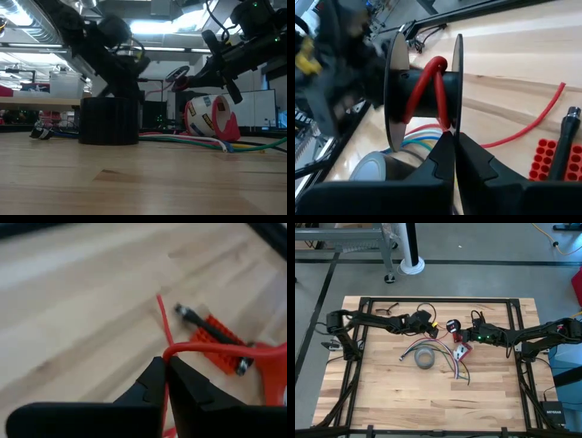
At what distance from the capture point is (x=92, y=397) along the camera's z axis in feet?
0.556

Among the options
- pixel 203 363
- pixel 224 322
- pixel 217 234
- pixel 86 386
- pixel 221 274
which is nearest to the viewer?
pixel 86 386

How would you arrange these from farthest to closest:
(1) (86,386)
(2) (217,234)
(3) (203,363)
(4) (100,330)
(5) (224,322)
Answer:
(2) (217,234)
(5) (224,322)
(3) (203,363)
(4) (100,330)
(1) (86,386)

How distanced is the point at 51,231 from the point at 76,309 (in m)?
0.113

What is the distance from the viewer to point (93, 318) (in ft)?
0.668

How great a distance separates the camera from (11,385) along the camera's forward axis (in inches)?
6.05

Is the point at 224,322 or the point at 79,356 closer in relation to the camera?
the point at 79,356

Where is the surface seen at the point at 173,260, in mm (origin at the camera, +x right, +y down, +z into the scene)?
(44, -104, 287)

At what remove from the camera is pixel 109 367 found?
7.33 inches

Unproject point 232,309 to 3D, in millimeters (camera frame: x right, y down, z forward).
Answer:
(131, -31, 283)

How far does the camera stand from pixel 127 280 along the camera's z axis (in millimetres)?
241

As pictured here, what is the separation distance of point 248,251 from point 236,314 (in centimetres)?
17.4

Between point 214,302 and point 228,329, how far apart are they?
2.11 inches

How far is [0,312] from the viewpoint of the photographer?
0.574 ft

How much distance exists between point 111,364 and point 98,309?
6.2cm

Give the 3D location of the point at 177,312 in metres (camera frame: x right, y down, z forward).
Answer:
(0.042, -0.022, 0.237)

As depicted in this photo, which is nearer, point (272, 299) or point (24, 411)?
point (24, 411)

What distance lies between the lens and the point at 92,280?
0.737 feet

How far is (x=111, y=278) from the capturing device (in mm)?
235

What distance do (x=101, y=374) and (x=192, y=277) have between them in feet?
0.634

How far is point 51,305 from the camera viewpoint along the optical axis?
0.638ft

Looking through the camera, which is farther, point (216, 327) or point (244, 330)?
point (244, 330)
